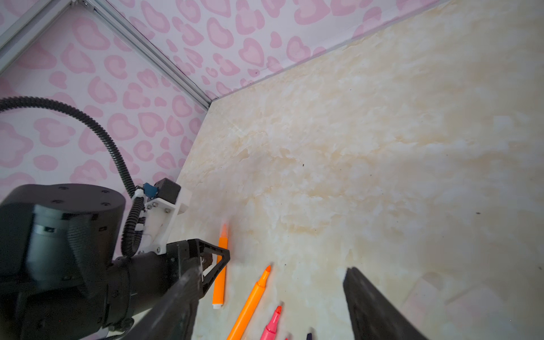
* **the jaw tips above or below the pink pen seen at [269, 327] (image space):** above
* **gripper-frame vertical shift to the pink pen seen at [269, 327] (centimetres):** down 17.2
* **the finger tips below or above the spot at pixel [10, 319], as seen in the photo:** above
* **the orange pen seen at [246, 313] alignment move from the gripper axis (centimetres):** left 3.0; down 18.3
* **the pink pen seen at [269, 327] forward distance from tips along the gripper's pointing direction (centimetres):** 6.3
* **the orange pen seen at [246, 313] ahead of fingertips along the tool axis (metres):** 0.084
